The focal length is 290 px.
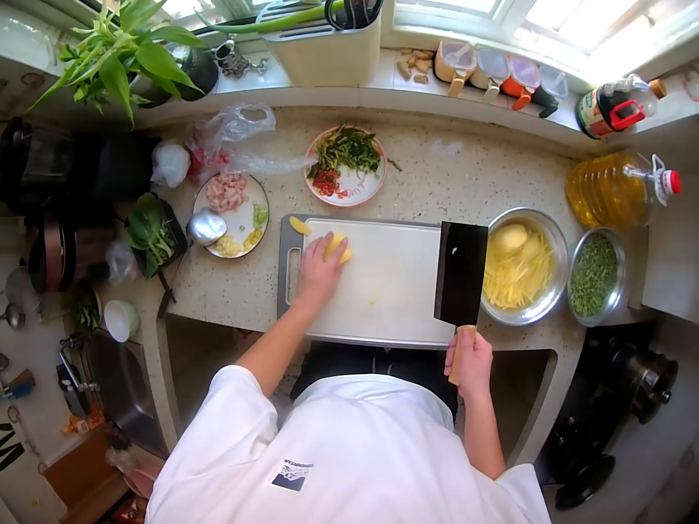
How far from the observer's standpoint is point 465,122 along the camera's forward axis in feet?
1.80

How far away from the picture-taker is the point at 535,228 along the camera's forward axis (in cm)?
56.9

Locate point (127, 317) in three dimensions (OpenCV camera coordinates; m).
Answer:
(-0.654, 0.174, 0.664)

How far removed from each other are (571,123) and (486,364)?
1.781 feet

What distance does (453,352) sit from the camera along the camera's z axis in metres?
0.48

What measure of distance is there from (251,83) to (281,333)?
501 millimetres

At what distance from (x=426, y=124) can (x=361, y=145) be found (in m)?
0.16

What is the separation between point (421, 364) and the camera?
65.6 centimetres

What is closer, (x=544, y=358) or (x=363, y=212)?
(x=363, y=212)

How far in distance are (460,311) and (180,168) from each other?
677 mm

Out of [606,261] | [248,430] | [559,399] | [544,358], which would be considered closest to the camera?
[248,430]

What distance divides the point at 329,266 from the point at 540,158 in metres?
0.59

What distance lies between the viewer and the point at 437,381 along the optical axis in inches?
24.18

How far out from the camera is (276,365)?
0.46 m

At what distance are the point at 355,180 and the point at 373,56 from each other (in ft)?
0.93

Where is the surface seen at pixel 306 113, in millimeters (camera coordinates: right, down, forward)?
(-95, -335, 588)

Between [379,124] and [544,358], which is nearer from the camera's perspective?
[379,124]

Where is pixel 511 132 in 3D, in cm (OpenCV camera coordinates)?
(38.6, -30.0, 55.5)

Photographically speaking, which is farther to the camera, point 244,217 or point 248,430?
point 244,217

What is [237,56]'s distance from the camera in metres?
0.43

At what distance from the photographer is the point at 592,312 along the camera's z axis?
57.9 cm

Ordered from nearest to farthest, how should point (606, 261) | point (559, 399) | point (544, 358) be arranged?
point (606, 261) → point (559, 399) → point (544, 358)

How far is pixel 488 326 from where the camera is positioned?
652mm
